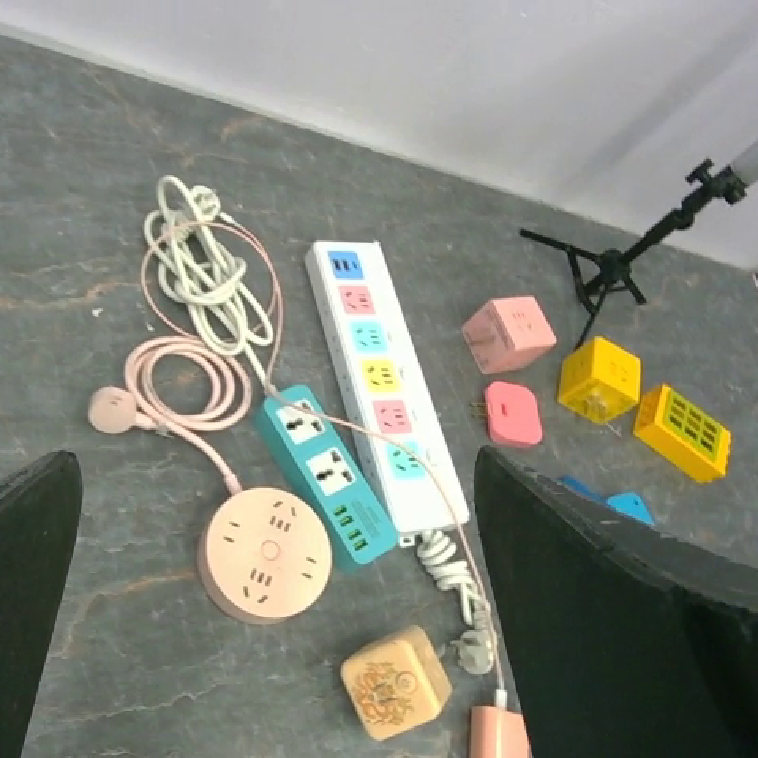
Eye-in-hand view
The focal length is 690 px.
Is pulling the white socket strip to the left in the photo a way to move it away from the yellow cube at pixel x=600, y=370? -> yes
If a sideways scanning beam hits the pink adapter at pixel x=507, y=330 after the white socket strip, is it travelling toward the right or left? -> right
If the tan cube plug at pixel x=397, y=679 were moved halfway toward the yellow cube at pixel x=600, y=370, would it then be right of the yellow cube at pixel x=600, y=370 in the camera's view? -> no
